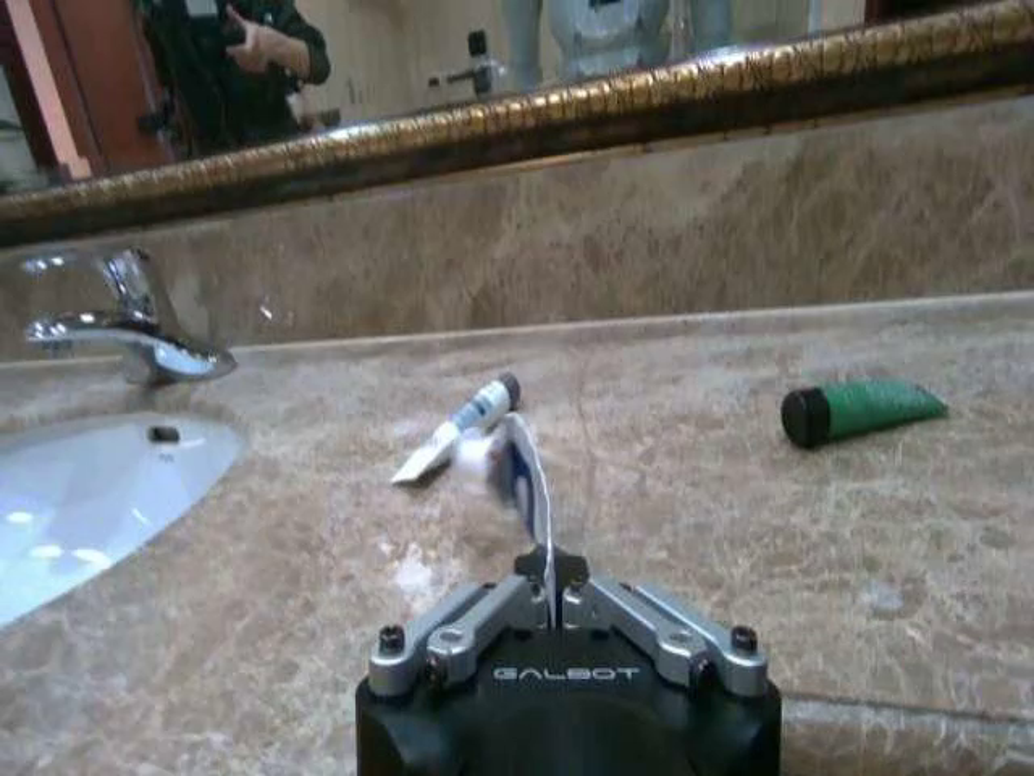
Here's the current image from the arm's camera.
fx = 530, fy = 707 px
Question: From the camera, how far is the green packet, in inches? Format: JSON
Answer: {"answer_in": 12.4}

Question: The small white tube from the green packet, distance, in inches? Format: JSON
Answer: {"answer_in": 10.0}

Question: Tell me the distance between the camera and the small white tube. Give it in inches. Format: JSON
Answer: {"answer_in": 14.8}

